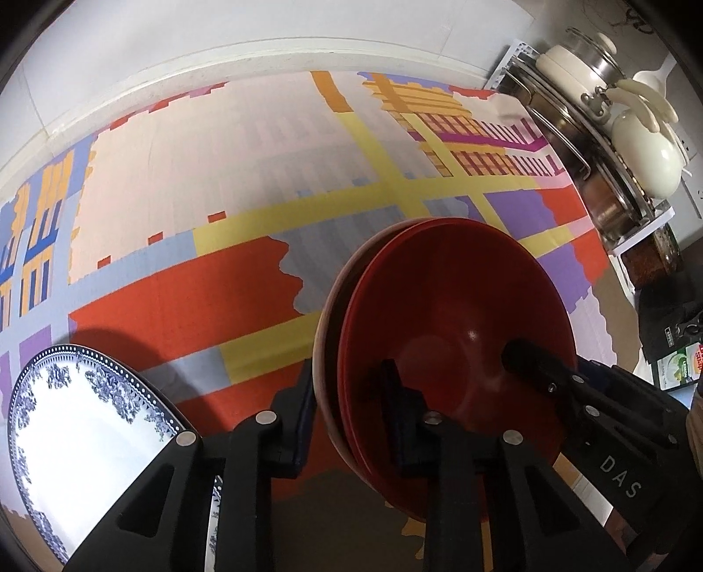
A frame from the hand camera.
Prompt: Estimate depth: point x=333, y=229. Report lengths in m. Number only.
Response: 0.185

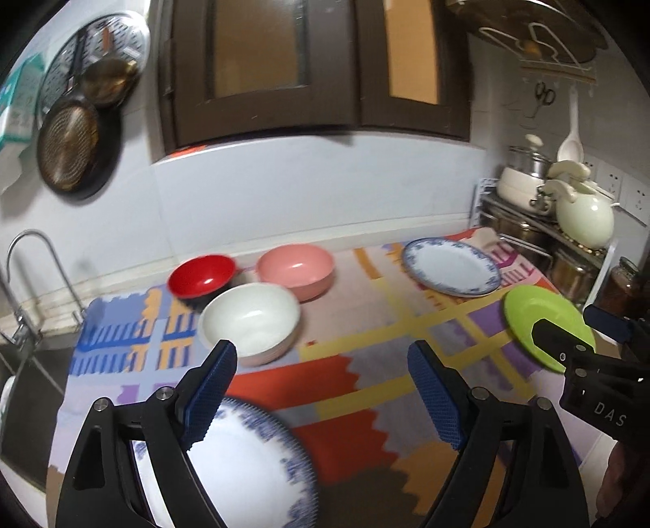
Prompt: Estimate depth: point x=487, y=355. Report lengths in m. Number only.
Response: 0.279

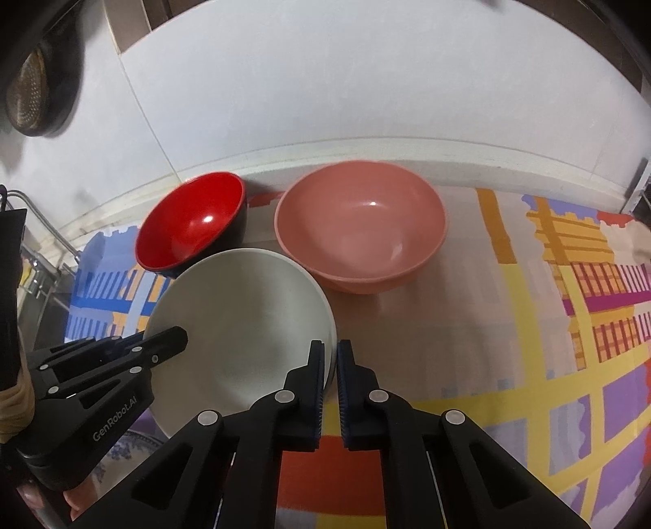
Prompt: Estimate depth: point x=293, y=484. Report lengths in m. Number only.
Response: 0.128

